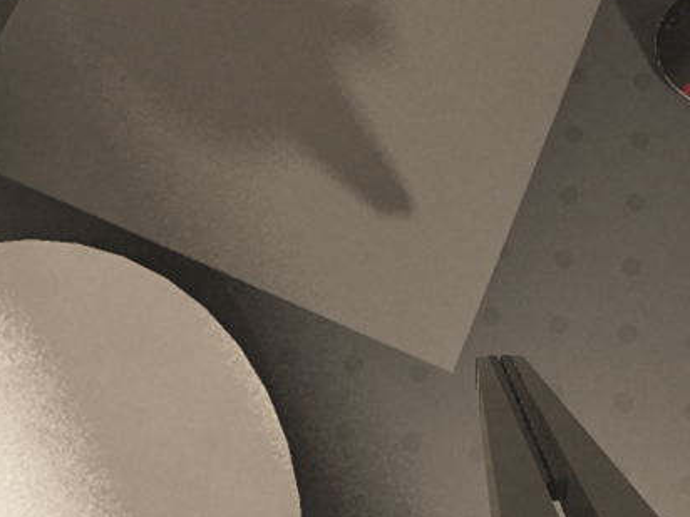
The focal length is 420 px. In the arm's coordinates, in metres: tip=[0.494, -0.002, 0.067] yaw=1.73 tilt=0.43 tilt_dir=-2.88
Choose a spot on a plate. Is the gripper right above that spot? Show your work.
Plate: at (66, 460)
Spot straight below the gripper: (466, 336)
Offset right in the picture ≈ -0.162 m
Offset up in the picture ≈ -0.045 m
Picture right, in the arm's axes = (cos(yaw), sin(yaw)) = (cos(1.73), sin(1.73)) = (-0.159, 0.987)
Picture up, in the arm's axes = (-sin(yaw), cos(yaw)) = (-0.987, -0.159)
Move = offset right * picture right + offset up * picture up = -0.162 * (-0.159, 0.987) + (-0.045) * (-0.987, -0.159) = (0.070, -0.153) m
New position = tip + move = (0.494, -0.002) + (0.070, -0.153) = (0.564, -0.155) m
Length of the move = sqrt(0.070^2 + (-0.153)^2) = 0.168 m
Lined up (within 0.02 m)? 0.168 >= 0.02, so no
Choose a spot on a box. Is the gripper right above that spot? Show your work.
Box: at (308, 61)
Spot straight below the gripper: (466, 336)
Offset right in the picture ≈ -0.058 m
Offset up in the picture ≈ 0.107 m
Picture right, in the arm's axes = (cos(yaw), sin(yaw)) = (cos(1.73), sin(1.73)) = (-0.159, 0.987)
Picture up, in the arm's axes = (-sin(yaw), cos(yaw)) = (-0.987, -0.159)
Move = offset right * picture right + offset up * picture up = -0.058 * (-0.159, 0.987) + 0.107 * (-0.987, -0.159) = (-0.096, -0.074) m
New position = tip + move = (0.494, -0.002) + (-0.096, -0.074) = (0.398, -0.076) m
Length of the move = sqrt((-0.096)^2 + (-0.074)^2) = 0.121 m
Lined up (within 0.02 m)? 0.121 >= 0.02, so no
